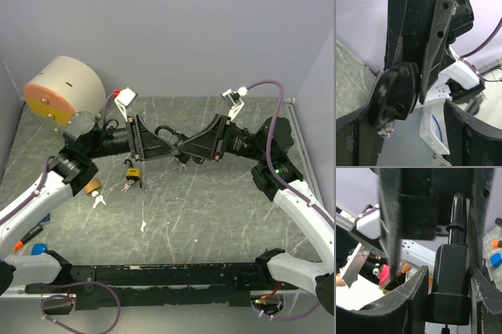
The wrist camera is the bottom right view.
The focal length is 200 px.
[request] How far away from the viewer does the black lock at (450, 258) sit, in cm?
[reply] 12.2 cm
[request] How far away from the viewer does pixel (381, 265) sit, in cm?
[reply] 163.6 cm
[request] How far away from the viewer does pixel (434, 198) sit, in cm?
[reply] 20.1 cm
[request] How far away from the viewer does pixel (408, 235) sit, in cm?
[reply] 22.2 cm
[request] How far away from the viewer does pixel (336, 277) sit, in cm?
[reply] 153.9 cm
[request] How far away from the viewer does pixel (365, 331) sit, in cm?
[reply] 5.3 cm
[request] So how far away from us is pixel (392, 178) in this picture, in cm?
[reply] 17.7 cm
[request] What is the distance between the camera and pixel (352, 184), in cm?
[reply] 81.6 cm
